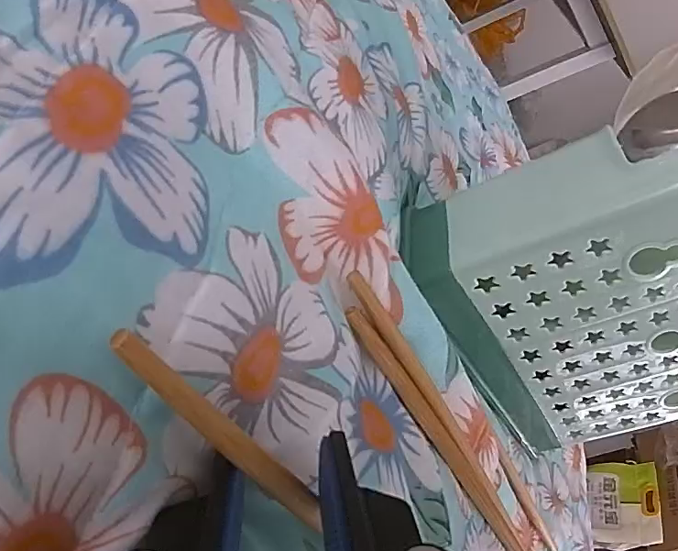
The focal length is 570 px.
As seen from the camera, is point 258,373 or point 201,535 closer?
point 201,535

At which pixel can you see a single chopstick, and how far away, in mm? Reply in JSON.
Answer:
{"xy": [213, 425], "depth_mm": 96}

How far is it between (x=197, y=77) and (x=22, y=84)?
0.05 metres

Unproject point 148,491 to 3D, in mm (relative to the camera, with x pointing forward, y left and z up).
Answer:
(88, 32, -37)

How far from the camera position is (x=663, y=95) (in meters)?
0.19

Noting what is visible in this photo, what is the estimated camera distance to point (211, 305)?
4.47 inches

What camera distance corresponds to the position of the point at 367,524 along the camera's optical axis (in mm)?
88

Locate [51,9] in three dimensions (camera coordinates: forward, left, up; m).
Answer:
(0.094, 0.056, 0.055)

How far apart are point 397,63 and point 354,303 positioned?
15.8 centimetres

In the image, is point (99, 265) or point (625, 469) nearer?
point (99, 265)

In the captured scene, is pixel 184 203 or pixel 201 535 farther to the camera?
pixel 184 203

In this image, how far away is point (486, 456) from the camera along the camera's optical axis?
0.22m

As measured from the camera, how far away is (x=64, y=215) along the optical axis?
89 millimetres

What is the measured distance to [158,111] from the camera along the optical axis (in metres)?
0.11

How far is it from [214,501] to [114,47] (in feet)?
0.31

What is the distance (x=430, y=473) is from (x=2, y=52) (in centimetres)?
17.1

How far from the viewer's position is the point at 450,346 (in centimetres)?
20.3

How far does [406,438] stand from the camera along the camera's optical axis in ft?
0.57
